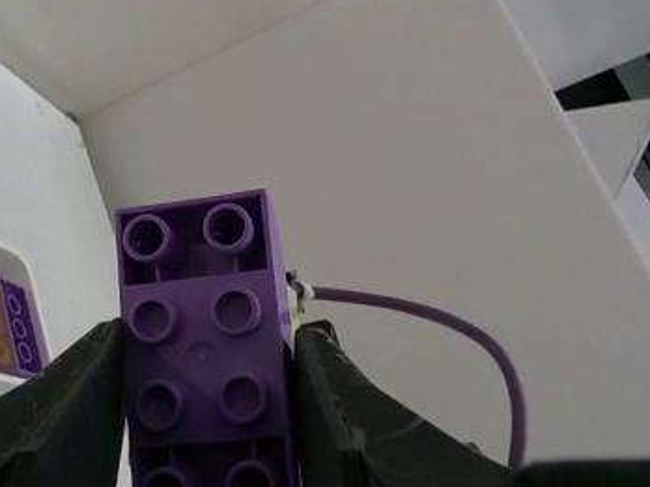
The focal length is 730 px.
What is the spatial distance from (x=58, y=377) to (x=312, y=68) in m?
0.849

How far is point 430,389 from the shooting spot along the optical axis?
0.814m

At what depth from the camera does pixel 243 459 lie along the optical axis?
0.437 feet

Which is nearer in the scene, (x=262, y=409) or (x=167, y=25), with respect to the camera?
(x=262, y=409)

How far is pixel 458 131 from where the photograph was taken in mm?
877

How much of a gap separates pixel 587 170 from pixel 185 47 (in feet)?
1.629

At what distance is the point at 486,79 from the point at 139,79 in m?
0.429

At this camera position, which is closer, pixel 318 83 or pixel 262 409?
pixel 262 409

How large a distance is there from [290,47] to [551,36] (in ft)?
1.994

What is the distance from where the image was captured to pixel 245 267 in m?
0.147

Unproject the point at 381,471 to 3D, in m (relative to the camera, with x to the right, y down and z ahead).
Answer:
(0.006, 0.023, 0.075)

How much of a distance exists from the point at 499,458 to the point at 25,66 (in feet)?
2.234

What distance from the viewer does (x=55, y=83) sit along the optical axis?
862 mm

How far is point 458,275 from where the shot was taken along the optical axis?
0.839 m

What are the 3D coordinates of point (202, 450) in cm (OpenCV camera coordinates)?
(-2.3, 3.9, 13.4)

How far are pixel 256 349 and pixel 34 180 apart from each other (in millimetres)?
631

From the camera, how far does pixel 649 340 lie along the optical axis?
800 mm

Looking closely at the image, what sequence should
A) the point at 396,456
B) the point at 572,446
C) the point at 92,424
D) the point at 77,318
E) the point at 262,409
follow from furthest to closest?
the point at 572,446, the point at 77,318, the point at 262,409, the point at 92,424, the point at 396,456

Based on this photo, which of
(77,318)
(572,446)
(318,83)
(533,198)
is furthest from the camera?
(318,83)

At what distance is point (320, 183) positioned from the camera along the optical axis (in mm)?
884

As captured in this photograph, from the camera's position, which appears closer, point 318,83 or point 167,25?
point 167,25

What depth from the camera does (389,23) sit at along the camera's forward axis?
36.18 inches

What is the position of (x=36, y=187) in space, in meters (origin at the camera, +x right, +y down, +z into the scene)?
(-0.284, -0.055, 0.694)
